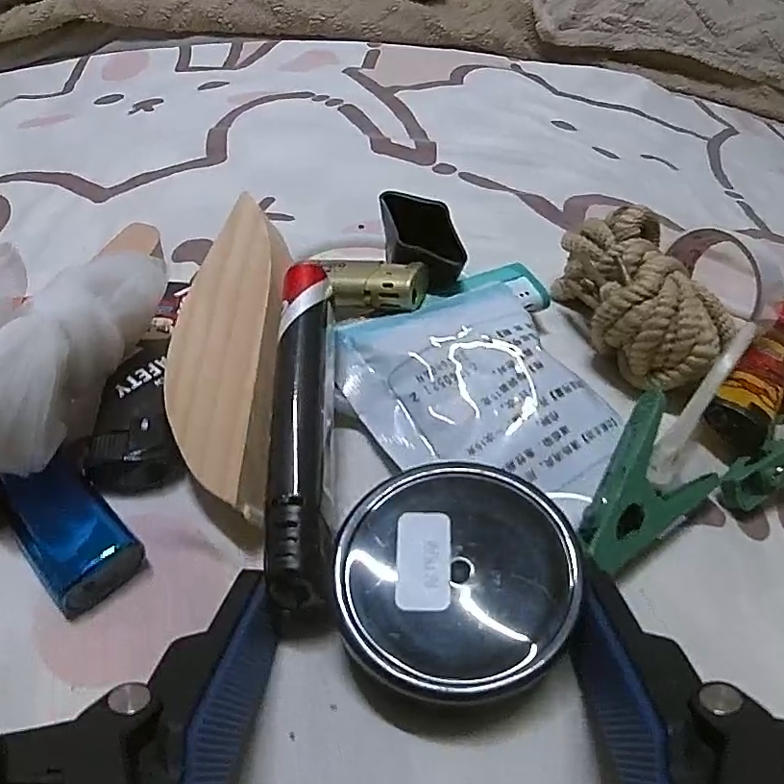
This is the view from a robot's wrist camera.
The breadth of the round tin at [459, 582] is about 4.6cm.
